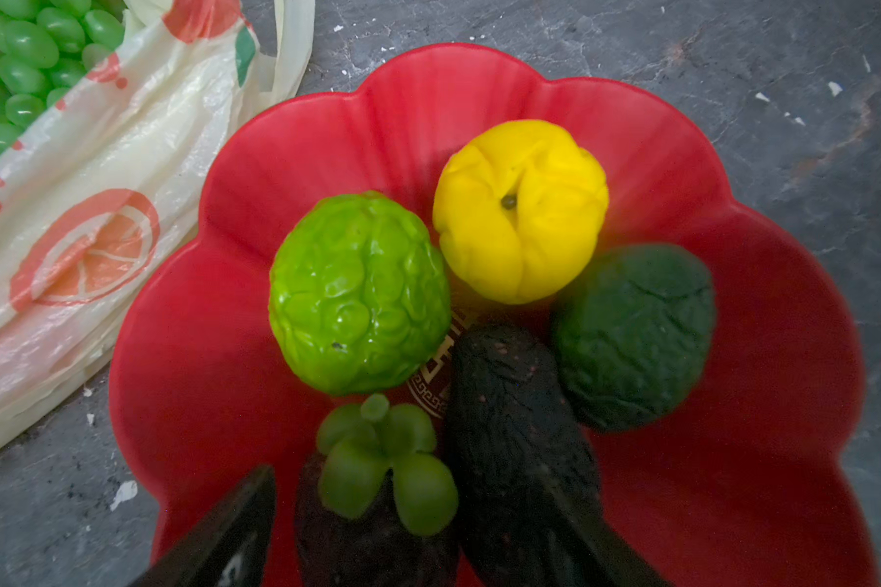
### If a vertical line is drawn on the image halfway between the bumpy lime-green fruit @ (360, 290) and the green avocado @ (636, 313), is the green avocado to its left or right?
Right.

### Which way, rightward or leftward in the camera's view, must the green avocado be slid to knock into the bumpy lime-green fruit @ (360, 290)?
Leftward.

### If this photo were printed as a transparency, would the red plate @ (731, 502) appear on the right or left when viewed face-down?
Left.

